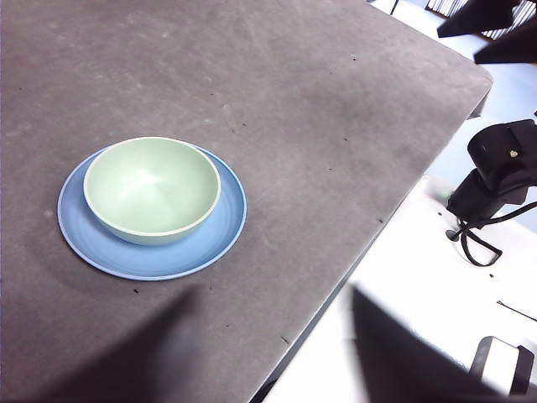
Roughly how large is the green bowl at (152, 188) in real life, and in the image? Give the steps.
Physical span ≈ 13.2 cm
Edges: (111, 146), (194, 229)
Apparent span = √((194 - 111)² + (229 - 146)²) = 117 px
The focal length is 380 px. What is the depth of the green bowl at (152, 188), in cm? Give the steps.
Depth = focal length · physical span / apparent span = 380 · 13.2 / 117 = 42.9 cm
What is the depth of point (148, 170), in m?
0.46
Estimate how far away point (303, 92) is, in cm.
67.2
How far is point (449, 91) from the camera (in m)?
0.79
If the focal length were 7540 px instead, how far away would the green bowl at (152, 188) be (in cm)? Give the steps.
Depth = focal length · physical span / apparent span = 7540 · 13.2 / 117 = 850.7 cm
